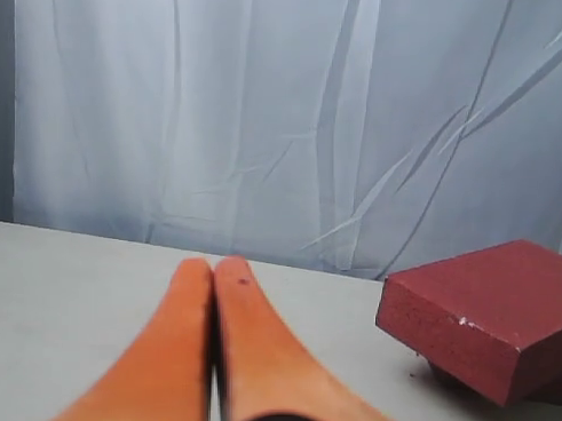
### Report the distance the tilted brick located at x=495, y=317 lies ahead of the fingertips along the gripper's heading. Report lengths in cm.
about 28.4 cm

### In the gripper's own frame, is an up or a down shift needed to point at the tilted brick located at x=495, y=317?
down

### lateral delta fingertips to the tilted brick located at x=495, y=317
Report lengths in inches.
right by 9.1 in

